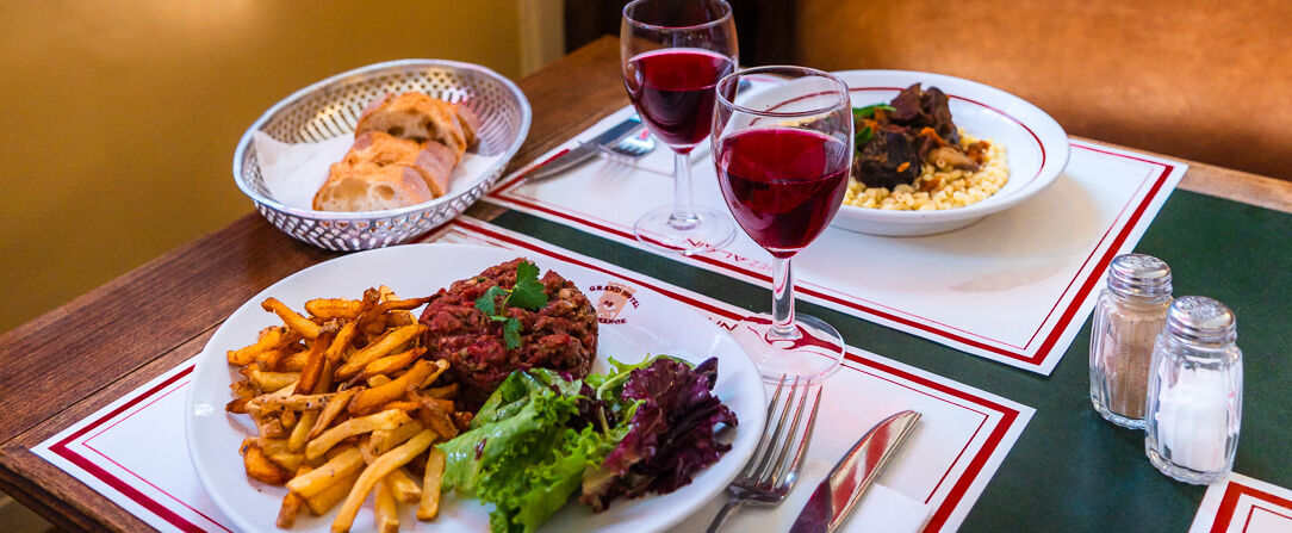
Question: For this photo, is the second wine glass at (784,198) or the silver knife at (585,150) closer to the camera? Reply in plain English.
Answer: Between the second wine glass at (784,198) and the silver knife at (585,150), the one more in the foreground is the second wine glass.

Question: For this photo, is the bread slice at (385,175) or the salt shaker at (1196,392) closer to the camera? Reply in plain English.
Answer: Between the bread slice at (385,175) and the salt shaker at (1196,392), the one more in the foreground is the salt shaker.

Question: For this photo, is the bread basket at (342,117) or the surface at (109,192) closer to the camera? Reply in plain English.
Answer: Between the bread basket at (342,117) and the surface at (109,192), the one more in the foreground is the bread basket at (342,117).

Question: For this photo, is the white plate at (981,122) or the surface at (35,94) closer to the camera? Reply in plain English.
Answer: Between the white plate at (981,122) and the surface at (35,94), the one more in the foreground is the white plate at (981,122).

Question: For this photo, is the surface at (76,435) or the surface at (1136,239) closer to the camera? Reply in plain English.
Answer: Between the surface at (76,435) and the surface at (1136,239), the one more in the foreground is the surface at (76,435).

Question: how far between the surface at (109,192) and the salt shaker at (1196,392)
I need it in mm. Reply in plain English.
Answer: The surface at (109,192) and the salt shaker at (1196,392) sit about 970 millimeters from each other.

